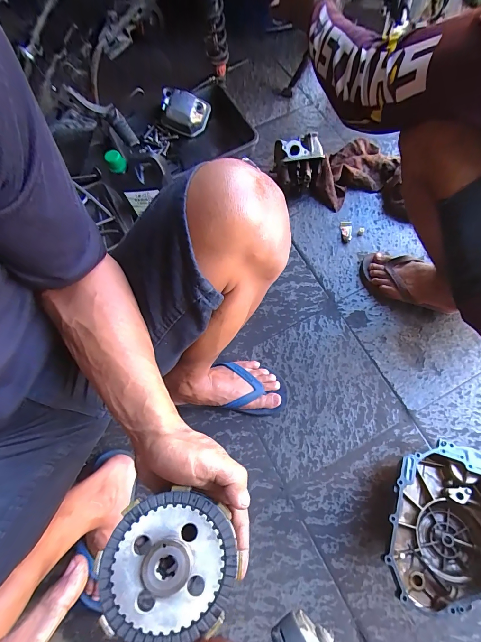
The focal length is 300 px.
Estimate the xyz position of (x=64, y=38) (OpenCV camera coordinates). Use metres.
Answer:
(-0.334, -0.539, 0.694)

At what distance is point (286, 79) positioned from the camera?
41.89 inches

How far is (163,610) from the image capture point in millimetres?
221

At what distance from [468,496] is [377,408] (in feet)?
0.700

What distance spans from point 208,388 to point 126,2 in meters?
0.795

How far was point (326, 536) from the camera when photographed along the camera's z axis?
20.52 inches

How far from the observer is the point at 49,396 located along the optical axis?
391 millimetres

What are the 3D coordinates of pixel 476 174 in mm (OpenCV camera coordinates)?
(281, -170, 350)

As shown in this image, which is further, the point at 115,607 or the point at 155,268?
the point at 155,268

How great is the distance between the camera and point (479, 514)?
46.9 centimetres

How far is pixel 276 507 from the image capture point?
1.809 ft

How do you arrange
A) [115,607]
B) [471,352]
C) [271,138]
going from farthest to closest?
[271,138] → [471,352] → [115,607]

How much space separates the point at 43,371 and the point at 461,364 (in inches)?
29.87

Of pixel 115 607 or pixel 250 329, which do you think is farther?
pixel 250 329

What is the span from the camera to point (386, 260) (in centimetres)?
68.9

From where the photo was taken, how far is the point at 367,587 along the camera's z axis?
0.479 m

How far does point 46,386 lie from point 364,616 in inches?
24.97

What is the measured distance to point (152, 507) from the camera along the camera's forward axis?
25.5cm

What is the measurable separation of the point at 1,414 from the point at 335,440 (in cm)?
53.4

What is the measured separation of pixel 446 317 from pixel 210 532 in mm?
681

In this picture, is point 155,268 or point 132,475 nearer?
point 155,268

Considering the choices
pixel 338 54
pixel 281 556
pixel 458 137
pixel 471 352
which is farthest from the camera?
pixel 471 352

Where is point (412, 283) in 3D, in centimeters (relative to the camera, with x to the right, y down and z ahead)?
(38.5, -7.7, 64.7)
